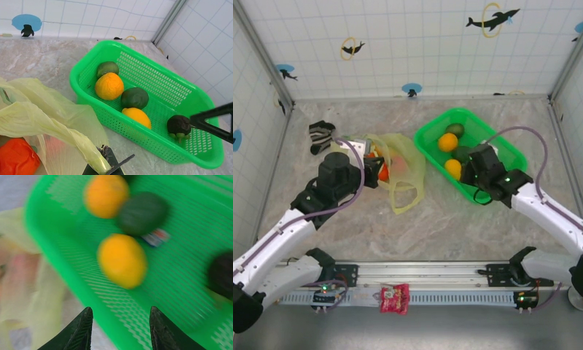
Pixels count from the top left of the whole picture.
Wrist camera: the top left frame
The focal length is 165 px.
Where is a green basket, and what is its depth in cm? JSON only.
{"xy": [201, 160], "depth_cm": 31.4}
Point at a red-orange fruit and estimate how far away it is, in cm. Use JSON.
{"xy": [12, 162], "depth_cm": 23.7}
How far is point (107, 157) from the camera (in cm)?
7.8
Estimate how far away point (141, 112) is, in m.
0.393
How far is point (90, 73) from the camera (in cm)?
44.1
